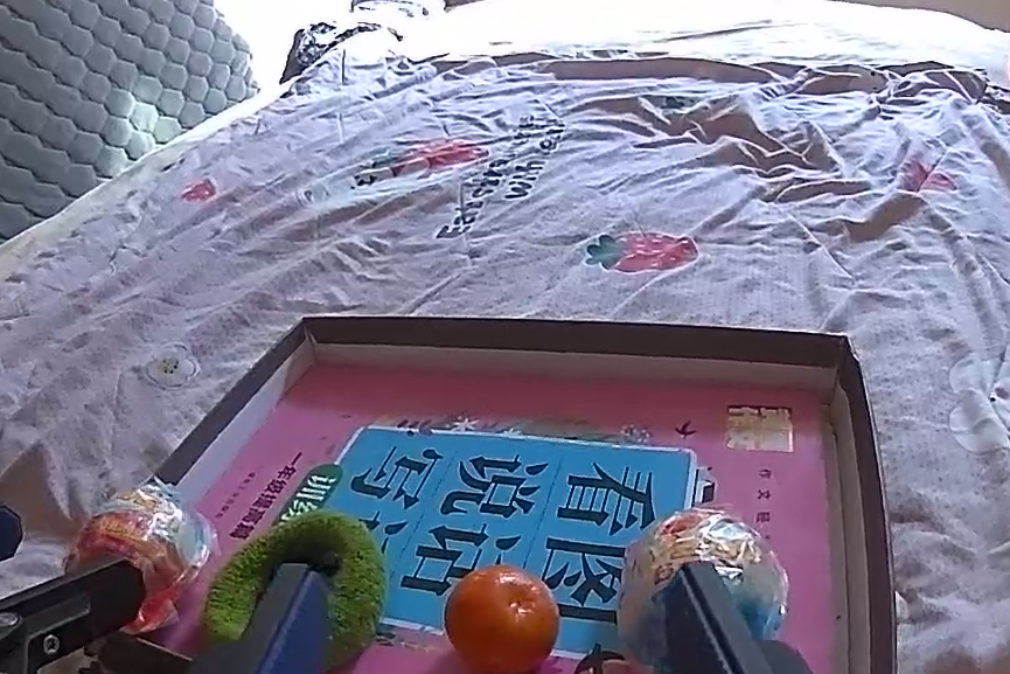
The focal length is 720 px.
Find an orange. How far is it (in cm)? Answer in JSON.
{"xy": [499, 616], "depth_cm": 22.4}
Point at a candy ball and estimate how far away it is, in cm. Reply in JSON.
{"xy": [143, 526], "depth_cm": 24.8}
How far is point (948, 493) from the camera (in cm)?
26.9
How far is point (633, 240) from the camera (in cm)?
49.4
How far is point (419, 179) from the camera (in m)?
0.620
